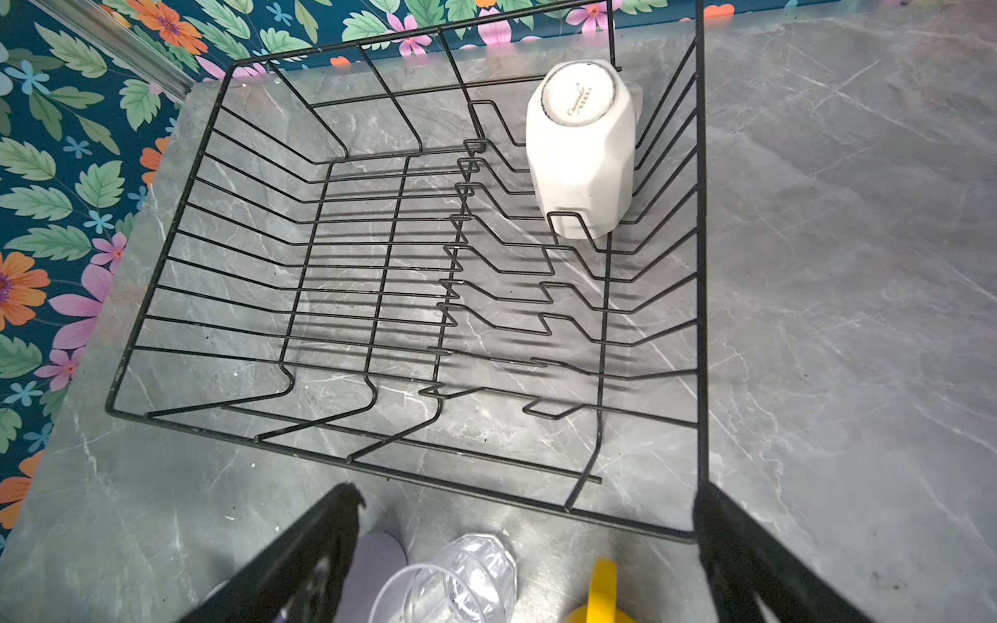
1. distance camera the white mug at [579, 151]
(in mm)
216 millimetres
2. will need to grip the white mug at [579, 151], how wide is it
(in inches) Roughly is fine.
3 inches
